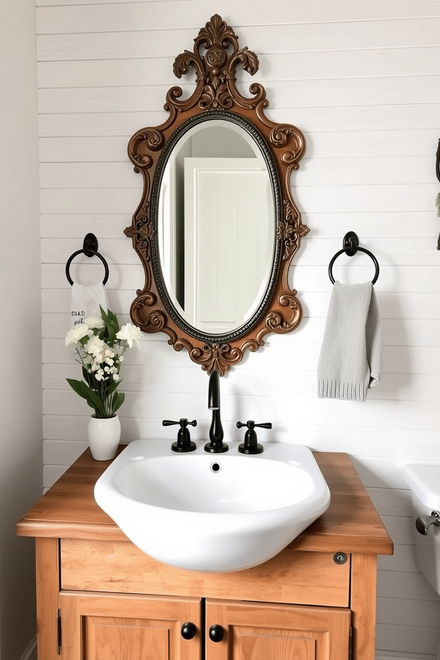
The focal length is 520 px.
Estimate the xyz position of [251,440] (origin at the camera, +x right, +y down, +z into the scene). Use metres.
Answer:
(0.09, 0.31, 1.47)

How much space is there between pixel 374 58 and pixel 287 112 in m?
0.29

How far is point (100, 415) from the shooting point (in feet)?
5.05

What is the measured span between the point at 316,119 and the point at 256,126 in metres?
0.18

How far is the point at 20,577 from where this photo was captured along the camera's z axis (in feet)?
5.00

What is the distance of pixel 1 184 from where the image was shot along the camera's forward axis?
140 centimetres

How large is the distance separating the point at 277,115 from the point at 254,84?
0.36 ft

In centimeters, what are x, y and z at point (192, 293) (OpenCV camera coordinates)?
(-8, -11, 159)

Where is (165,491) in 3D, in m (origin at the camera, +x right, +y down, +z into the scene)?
(-0.15, 0.43, 1.41)

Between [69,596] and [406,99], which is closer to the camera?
[69,596]

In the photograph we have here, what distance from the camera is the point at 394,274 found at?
154 cm

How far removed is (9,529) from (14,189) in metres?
0.95

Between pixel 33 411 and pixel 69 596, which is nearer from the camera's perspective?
pixel 69 596

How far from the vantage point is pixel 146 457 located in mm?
1428

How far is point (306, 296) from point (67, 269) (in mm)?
736

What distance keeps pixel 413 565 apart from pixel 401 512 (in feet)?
0.55

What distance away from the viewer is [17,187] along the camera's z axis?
1493mm

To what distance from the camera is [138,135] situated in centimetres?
156

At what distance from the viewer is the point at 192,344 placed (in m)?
1.61

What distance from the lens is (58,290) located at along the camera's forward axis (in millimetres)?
1662

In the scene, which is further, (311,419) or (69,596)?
(311,419)
